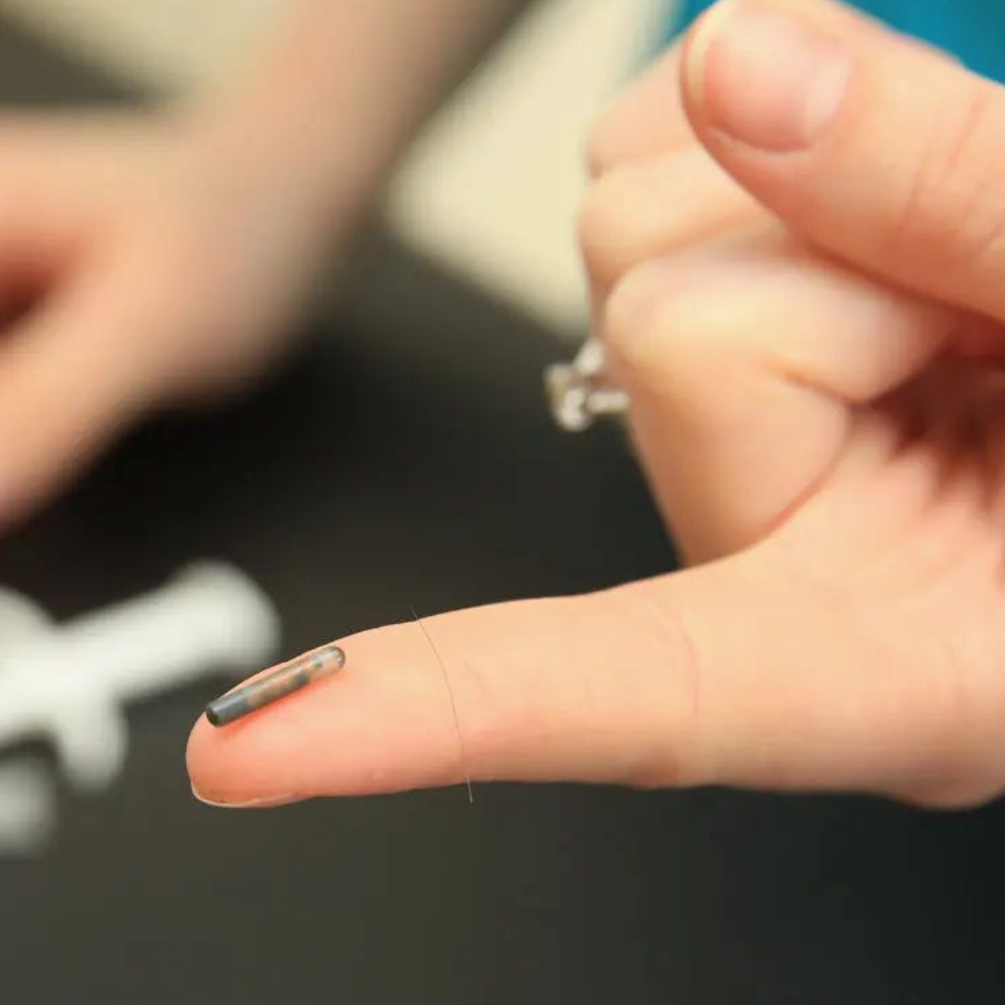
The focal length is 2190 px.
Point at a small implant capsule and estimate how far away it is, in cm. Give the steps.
Location: (275, 684)
Edges: (208, 717), (342, 652)
Span in the image = √((342 − 208)² + (717 − 652)²) = 149 px
True span ≈ 1.2 cm
Distance from the camera = focal length × true span ÷ span in the image = 2190 × 1.2 ÷ 149 = 17.6 cm
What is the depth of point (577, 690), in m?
0.189
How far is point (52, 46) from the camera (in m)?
0.419
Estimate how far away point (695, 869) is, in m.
0.241
